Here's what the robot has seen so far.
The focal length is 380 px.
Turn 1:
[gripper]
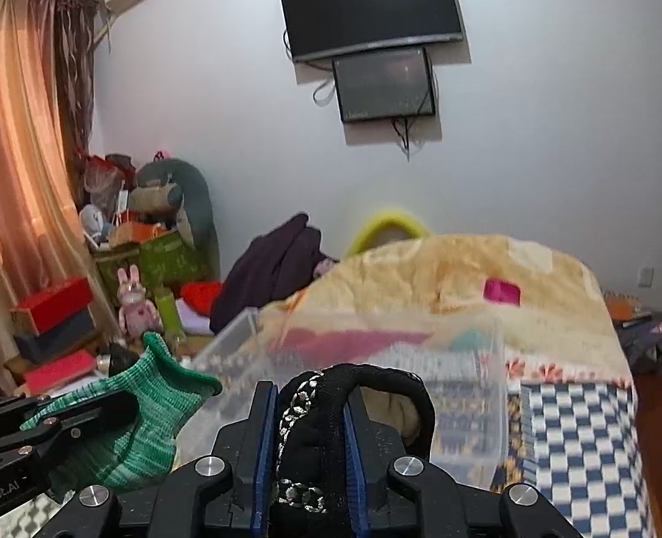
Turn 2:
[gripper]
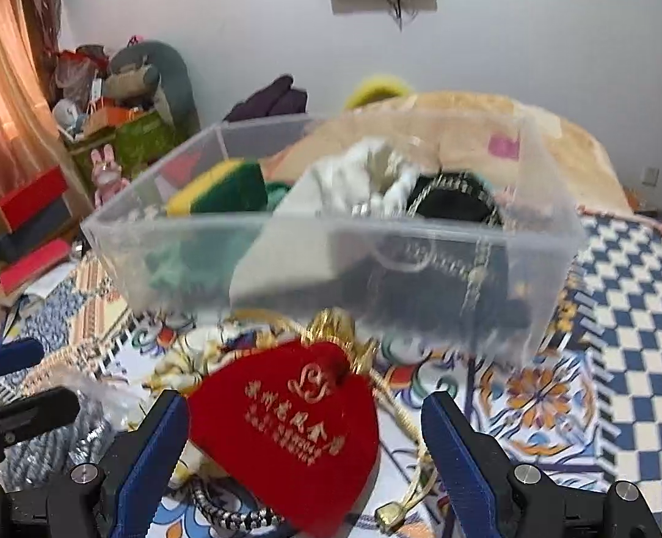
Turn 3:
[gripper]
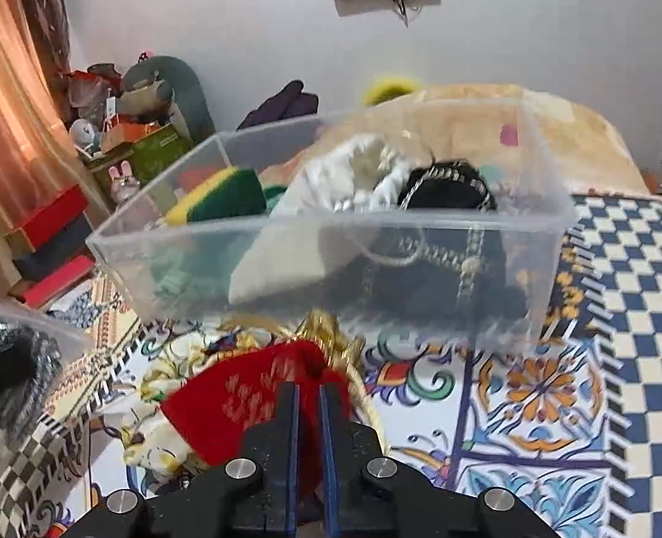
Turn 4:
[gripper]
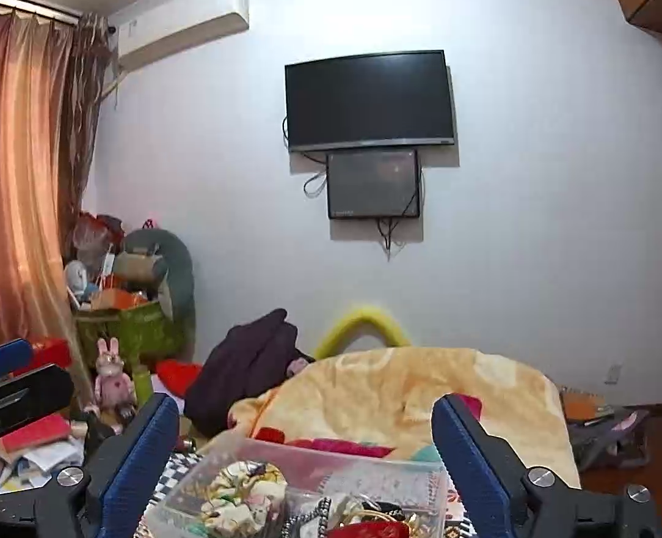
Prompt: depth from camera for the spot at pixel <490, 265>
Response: 1.57 m

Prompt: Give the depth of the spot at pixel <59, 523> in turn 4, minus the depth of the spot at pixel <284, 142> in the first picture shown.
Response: -1.64 m

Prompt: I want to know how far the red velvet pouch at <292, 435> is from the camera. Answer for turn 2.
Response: 0.12 m

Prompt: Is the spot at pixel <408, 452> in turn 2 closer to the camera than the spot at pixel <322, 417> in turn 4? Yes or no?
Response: Yes

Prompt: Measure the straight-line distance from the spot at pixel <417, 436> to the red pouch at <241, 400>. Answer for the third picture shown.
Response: 0.07 m

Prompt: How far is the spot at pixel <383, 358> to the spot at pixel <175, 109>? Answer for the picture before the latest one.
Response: 1.78 m

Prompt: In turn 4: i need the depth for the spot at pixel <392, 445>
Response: 0.64 m

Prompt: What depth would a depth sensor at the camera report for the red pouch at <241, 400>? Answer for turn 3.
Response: 0.14 m

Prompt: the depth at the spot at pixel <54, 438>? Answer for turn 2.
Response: 0.14 m

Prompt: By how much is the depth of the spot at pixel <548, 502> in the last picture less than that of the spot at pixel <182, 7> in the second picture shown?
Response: 1.31 m

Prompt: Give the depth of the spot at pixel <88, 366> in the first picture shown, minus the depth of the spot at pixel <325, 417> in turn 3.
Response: 0.74 m

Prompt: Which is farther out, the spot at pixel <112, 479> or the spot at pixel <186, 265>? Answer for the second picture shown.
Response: The spot at pixel <186, 265>

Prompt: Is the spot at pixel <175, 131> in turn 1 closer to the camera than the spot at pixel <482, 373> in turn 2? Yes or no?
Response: No

